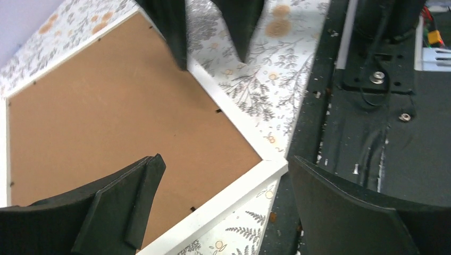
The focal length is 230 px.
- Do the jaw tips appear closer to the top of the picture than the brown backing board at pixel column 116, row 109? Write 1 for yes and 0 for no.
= 0
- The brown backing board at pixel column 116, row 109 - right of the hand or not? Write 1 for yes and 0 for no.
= 0
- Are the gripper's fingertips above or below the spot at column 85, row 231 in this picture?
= above
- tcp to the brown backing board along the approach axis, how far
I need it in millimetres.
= 159
